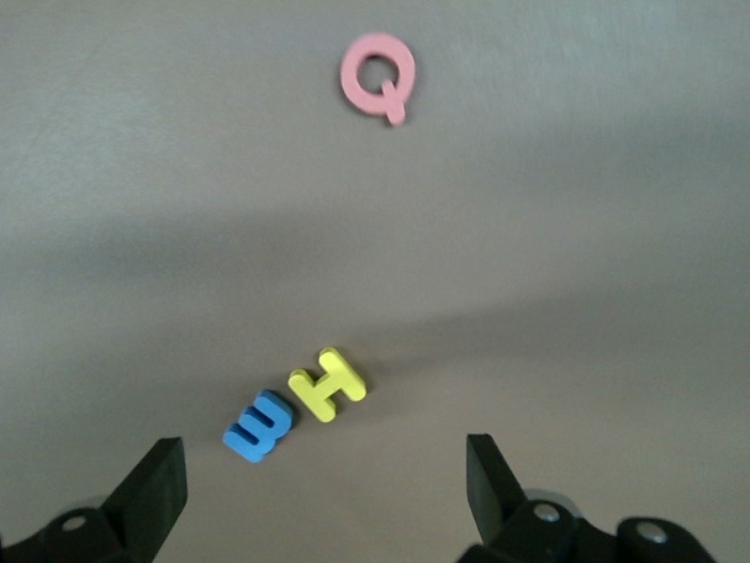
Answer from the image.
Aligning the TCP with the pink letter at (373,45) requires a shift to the right.
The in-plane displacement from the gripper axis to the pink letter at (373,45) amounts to 0.02 m right and 0.15 m up.
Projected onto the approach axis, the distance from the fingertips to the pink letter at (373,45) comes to 0.06 m.
